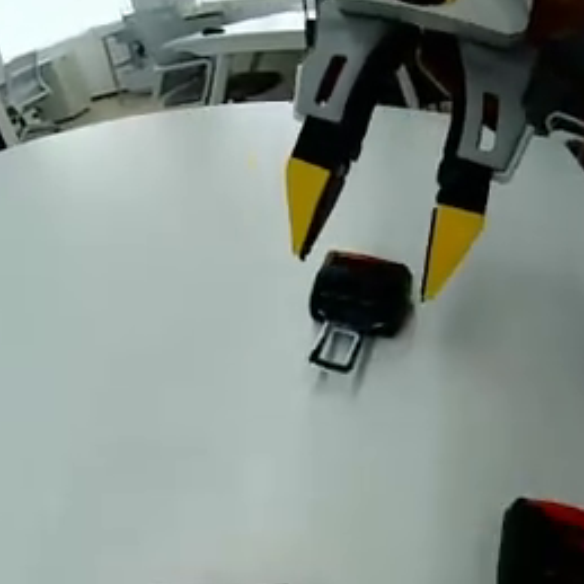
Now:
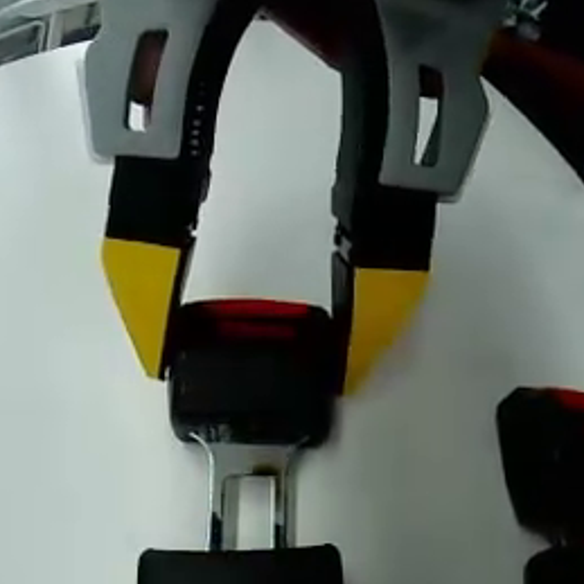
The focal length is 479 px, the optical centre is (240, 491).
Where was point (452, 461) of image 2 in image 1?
[459, 550]
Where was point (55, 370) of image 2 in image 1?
[166, 415]
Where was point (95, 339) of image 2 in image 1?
[203, 397]
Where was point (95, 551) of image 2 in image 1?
[165, 558]
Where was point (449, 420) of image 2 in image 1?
[467, 516]
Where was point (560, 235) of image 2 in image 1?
out of view
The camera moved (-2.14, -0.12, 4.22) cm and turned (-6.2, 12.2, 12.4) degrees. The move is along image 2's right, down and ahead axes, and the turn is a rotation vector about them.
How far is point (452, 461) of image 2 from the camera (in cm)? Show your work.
Match in image 1: (459, 550)
Lens distortion: too large to triangulate
Depth: about 14.8 cm
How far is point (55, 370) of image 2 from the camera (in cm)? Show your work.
Match in image 1: (166, 415)
Lens distortion: too large to triangulate
Depth: about 16.8 cm
